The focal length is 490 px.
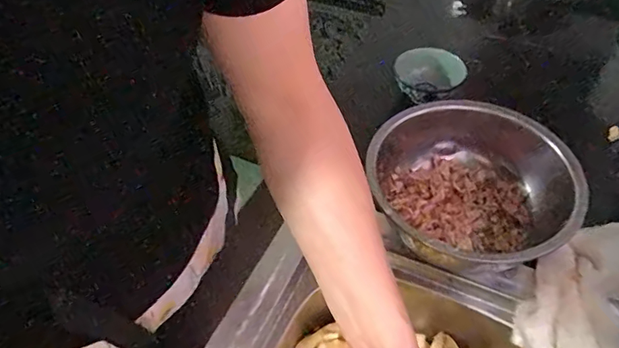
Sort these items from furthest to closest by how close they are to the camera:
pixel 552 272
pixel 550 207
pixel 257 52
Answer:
pixel 550 207
pixel 552 272
pixel 257 52

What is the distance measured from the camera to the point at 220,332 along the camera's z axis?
54.3 centimetres

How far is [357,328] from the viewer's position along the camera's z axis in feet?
1.26

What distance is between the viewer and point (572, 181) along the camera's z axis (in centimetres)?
57.8

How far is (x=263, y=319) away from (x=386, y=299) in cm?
21.8

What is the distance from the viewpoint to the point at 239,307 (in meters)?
0.56

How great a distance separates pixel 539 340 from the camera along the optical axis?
20.51 inches

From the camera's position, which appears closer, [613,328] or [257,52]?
[257,52]

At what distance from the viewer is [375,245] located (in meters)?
0.39

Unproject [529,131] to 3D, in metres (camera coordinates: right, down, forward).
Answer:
(0.282, -0.055, 0.623)

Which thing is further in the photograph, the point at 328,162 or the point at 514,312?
the point at 514,312

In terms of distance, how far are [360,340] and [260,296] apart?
212 mm

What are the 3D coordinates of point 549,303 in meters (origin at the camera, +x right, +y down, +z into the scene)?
(0.260, 0.139, 0.525)

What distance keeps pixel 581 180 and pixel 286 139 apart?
1.248 ft

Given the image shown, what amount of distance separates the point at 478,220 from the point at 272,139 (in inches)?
13.59

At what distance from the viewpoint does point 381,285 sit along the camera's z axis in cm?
37.8

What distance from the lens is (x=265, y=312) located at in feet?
1.82

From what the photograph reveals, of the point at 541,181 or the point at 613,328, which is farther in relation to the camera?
the point at 541,181

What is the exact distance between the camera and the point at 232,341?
533 mm

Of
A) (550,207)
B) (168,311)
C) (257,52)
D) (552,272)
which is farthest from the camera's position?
(550,207)

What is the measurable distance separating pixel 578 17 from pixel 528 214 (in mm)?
541

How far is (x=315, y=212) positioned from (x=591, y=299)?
13.44 inches

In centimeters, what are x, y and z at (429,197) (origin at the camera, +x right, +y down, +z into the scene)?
(15.4, 3.1, 62.6)
